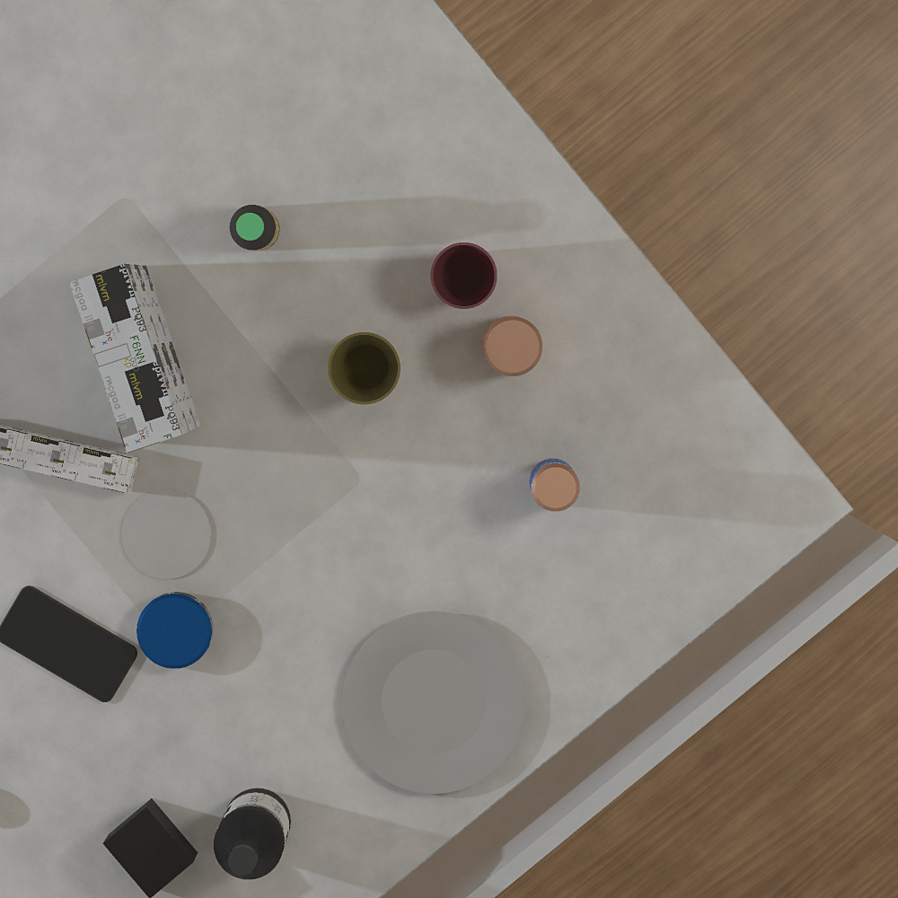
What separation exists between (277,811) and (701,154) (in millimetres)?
1378

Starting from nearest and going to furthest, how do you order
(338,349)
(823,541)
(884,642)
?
1. (338,349)
2. (823,541)
3. (884,642)

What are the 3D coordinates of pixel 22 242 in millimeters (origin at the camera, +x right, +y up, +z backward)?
(-483, 233, -4274)

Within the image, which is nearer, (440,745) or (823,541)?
(440,745)

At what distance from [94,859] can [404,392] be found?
0.638m

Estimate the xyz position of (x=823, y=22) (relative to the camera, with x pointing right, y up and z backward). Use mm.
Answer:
(511, 582, -5164)

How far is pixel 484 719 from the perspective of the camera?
4290mm

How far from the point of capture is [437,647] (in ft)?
14.063

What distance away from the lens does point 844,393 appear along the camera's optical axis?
518.4 cm

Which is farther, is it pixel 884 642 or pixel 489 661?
pixel 884 642

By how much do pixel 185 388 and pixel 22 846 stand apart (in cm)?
55.7

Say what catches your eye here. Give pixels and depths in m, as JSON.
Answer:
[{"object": "can", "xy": [512, 346], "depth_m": 4.155}]

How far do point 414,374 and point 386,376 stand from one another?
0.107ft

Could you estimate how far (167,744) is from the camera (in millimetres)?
4297

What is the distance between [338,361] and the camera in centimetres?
422.6

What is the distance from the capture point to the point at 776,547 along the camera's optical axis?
14.060 feet

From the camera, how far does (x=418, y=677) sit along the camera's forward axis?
4289 mm

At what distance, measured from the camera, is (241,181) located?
4270 mm
